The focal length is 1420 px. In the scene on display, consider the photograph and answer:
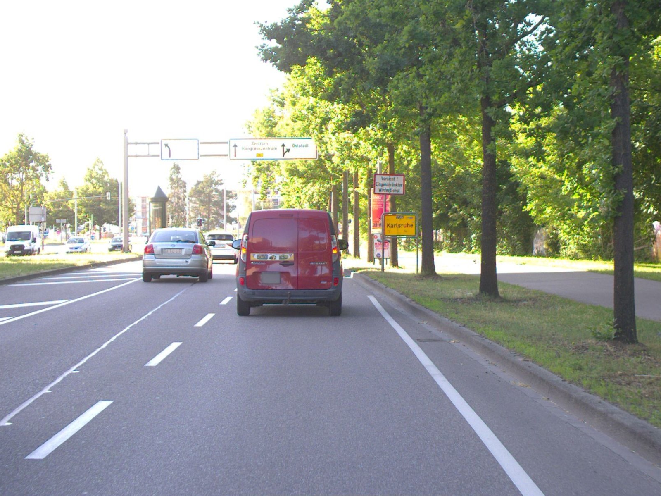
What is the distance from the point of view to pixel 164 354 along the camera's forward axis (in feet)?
52.8

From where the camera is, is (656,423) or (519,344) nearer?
(656,423)

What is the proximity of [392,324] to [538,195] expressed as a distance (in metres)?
59.0

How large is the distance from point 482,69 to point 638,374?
12.3 metres

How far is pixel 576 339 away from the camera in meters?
16.5

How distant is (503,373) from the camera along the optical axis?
47.5 feet

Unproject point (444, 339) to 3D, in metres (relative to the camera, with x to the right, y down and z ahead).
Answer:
(1.50, 1.19, 18.67)

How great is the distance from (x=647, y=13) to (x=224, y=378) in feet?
20.3

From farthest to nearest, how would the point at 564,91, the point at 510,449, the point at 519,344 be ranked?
the point at 564,91 → the point at 519,344 → the point at 510,449

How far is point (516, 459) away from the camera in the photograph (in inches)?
362

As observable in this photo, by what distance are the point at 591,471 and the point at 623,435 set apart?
1474 mm

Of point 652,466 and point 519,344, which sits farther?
point 519,344

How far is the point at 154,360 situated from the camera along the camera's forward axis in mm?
15533

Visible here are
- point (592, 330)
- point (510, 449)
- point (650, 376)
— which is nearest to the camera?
point (510, 449)

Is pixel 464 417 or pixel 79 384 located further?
pixel 79 384

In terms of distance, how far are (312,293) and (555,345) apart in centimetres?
732

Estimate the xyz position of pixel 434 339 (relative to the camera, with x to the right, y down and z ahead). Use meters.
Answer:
(1.38, 1.20, 18.72)

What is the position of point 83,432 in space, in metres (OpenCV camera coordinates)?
(-1.79, 1.32, 10.26)

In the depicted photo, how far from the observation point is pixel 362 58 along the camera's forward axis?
36.5 m

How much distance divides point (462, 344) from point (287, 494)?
10105mm

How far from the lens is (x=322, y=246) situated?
22.6 metres

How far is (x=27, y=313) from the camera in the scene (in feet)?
76.1

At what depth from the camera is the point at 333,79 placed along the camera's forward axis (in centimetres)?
4289
